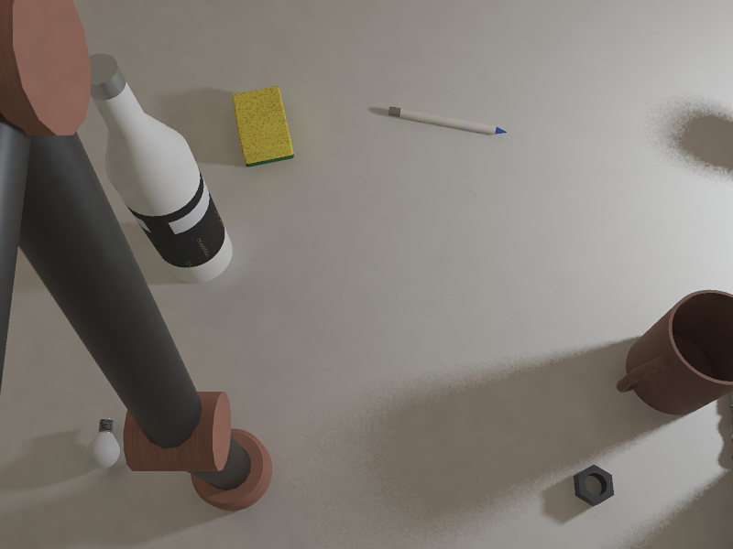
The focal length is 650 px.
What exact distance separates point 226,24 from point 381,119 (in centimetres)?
27.1

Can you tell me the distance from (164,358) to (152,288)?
385 millimetres

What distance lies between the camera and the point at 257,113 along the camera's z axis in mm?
802

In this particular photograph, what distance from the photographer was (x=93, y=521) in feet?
2.083

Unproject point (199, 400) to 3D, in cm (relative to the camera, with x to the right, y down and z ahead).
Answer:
(-11.4, 8.6, 44.8)

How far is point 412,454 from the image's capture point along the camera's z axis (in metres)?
0.656

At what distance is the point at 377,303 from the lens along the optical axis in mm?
726

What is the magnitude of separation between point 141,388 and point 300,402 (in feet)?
1.033

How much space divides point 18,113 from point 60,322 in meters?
0.564

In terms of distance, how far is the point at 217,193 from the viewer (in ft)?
2.595

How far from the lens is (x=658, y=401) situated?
0.651 metres

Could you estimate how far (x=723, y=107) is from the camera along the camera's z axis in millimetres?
830

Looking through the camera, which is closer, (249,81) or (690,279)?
(690,279)

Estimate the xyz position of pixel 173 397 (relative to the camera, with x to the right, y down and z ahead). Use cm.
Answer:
(-11.9, 7.6, 40.3)

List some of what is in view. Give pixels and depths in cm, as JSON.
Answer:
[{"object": "sponge", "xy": [262, 126], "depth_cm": 79.3}, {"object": "mug", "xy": [696, 344], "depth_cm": 69.1}, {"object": "marker", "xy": [444, 121], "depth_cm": 81.8}, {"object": "bottle", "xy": [158, 180], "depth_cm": 56.7}]

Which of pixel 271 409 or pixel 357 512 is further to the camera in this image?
pixel 271 409

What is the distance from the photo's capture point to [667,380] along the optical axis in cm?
61.1

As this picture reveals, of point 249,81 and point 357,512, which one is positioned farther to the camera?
point 249,81
